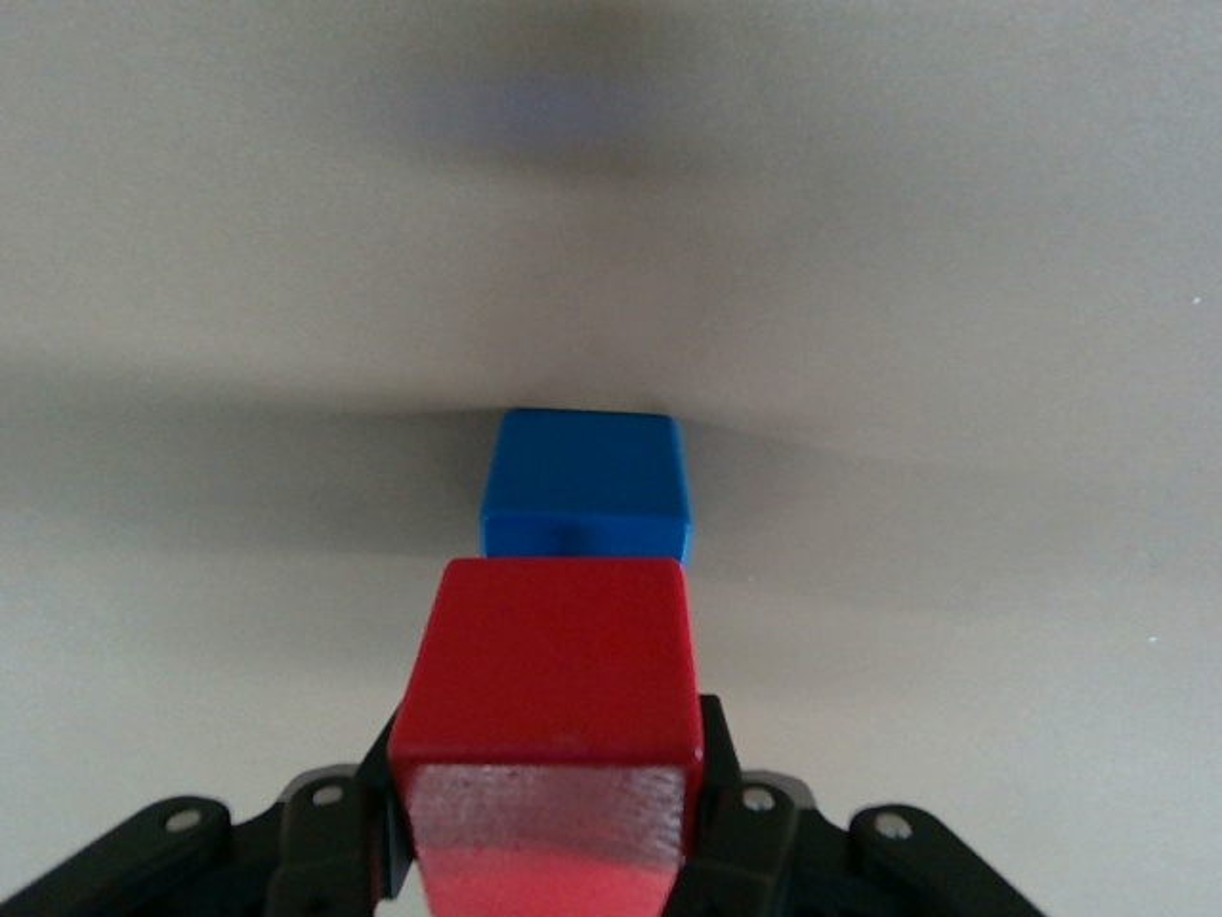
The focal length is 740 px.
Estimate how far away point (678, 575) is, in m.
0.149
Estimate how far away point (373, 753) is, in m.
0.130
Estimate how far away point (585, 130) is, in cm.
16.9
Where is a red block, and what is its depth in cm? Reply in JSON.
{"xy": [548, 753], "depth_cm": 11.3}
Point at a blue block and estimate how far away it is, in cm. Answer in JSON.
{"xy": [583, 482], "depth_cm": 18.3}
